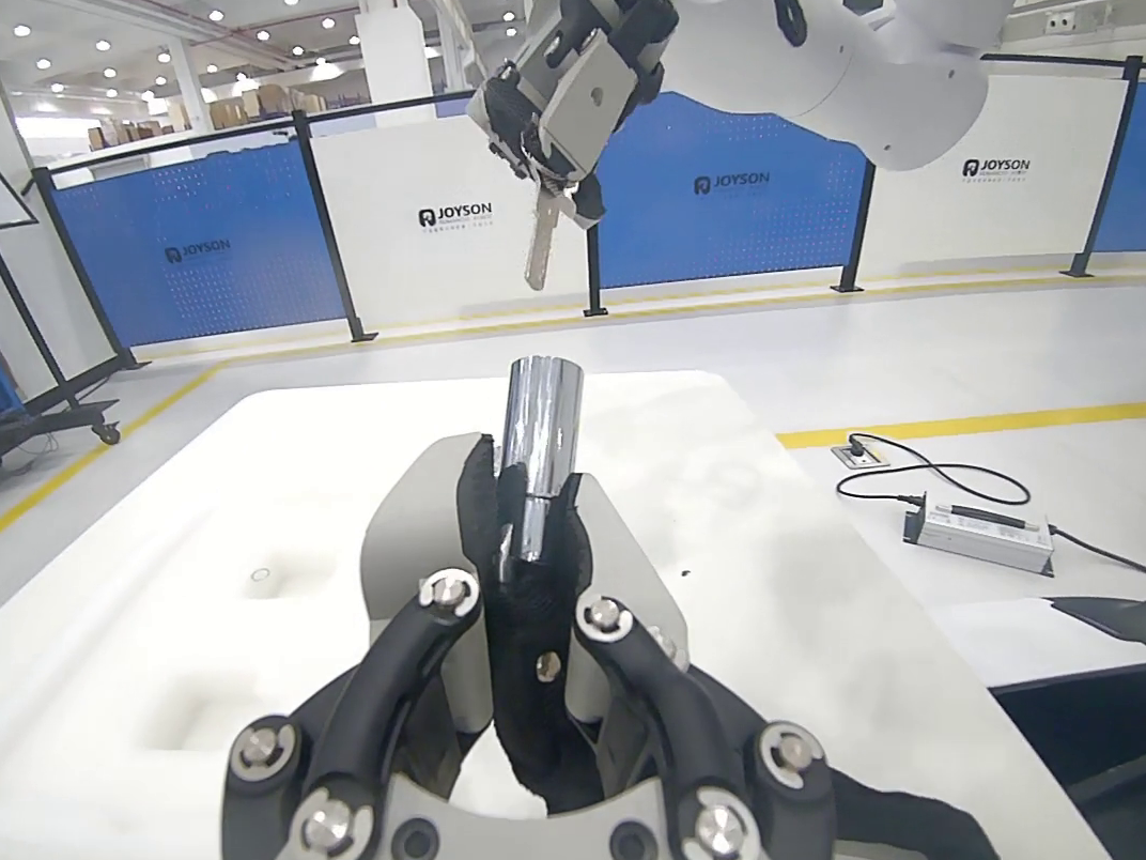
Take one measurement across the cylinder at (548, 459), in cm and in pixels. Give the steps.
True size ≈ 1.7 cm
Opposite edges: (503, 455), (574, 462)
Apparent size = √((574 - 503)² + (462 - 455)²) = 71 px
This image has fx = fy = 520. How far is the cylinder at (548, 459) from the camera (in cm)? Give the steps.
Depth = focal length · true size / apparent size = 520 · 1.7 / 71 = 12.5 cm
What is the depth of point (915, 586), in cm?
109.3
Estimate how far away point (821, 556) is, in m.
0.332
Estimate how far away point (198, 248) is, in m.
2.848
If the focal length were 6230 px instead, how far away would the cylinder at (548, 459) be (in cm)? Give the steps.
Depth = focal length · true size / apparent size = 6230 · 1.7 / 71 = 149.2 cm
